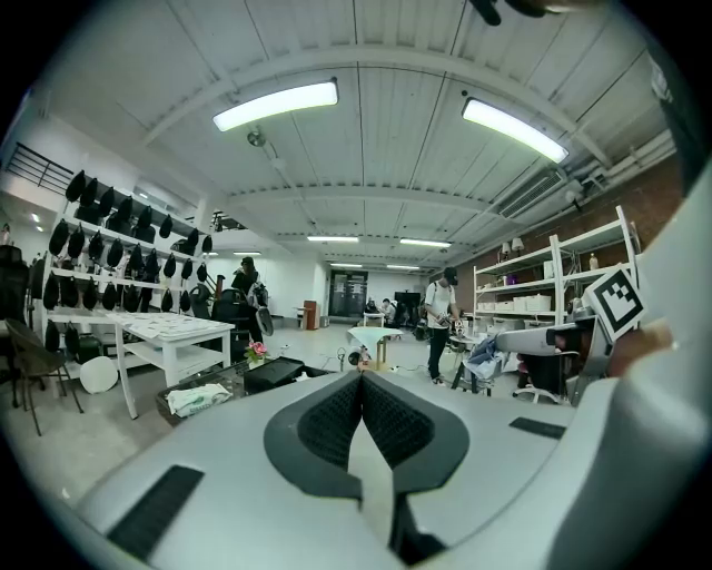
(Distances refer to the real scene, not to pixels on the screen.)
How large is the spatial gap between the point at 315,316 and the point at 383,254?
3059mm

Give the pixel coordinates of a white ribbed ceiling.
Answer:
(379,46)

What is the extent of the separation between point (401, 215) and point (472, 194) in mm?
1462

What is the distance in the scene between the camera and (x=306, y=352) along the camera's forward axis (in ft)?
10.103

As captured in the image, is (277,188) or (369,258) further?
(369,258)

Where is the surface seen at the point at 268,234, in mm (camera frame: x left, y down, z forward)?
(2512, -1491, 4291)

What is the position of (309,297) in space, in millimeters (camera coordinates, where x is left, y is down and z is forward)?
(1553, 332, 5275)

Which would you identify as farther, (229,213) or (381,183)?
(229,213)

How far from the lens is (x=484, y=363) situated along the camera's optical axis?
101.1cm

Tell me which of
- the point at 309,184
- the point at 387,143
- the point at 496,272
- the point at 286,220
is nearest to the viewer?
the point at 387,143

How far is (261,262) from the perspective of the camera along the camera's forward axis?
5.296 metres

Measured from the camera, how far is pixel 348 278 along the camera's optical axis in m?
5.689

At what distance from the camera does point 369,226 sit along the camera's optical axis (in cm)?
401.0

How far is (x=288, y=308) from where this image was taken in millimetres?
5298

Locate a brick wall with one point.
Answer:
(640, 183)

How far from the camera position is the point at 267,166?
2060mm

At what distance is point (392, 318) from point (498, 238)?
3.655 meters

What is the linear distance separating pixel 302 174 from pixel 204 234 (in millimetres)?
1756

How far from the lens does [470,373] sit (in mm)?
1156
